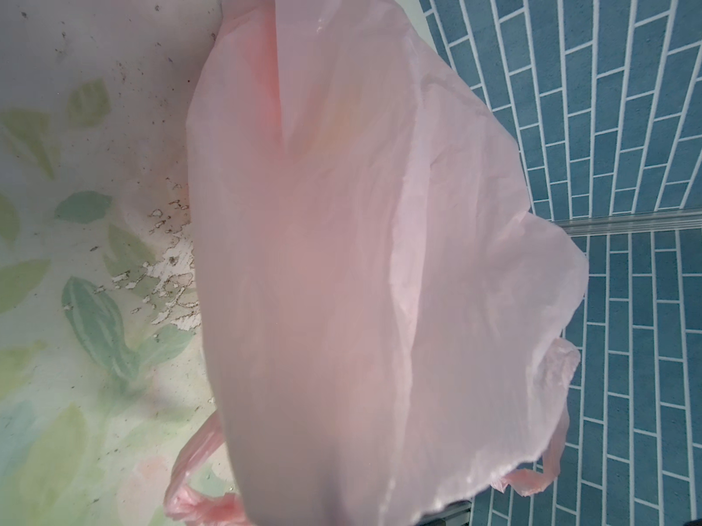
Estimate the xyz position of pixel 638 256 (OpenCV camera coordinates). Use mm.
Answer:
(729, -13, 789)

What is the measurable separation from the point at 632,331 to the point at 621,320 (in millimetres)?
30

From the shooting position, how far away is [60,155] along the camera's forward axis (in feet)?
0.517

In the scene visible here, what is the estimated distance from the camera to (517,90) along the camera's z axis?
24.23 inches

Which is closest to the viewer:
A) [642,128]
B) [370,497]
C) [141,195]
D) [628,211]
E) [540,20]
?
[370,497]

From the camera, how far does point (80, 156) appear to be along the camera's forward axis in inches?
6.46

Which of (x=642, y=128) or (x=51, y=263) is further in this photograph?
(x=642, y=128)

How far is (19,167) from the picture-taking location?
14.5cm

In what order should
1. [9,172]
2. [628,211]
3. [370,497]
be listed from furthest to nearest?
1. [628,211]
2. [9,172]
3. [370,497]

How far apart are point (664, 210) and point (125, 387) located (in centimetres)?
110.9

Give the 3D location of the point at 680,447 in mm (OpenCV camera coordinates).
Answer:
(665, 348, 599)

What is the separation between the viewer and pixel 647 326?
0.714 metres

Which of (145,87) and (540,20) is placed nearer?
(145,87)

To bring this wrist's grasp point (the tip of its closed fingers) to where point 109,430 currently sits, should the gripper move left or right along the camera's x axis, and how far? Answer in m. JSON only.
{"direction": "left", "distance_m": 0.142}

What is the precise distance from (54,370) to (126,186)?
105 millimetres

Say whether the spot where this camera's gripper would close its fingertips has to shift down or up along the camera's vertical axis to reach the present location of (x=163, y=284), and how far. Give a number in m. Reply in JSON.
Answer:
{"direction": "up", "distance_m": 0.045}

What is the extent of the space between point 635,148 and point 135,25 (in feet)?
2.833

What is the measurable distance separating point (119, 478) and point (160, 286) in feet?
0.375

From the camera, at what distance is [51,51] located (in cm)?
15.9

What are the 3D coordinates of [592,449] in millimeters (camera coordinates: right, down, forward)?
(548, 396, 663)

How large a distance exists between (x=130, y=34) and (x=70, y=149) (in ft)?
0.261

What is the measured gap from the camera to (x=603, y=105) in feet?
1.976

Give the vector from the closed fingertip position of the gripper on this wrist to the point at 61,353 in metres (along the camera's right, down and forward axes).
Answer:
(-0.155, -0.012, 0.062)

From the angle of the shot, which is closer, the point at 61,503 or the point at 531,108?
the point at 61,503

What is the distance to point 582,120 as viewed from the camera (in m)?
0.636

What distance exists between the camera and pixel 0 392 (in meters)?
0.133

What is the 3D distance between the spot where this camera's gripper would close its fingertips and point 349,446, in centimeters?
1.0
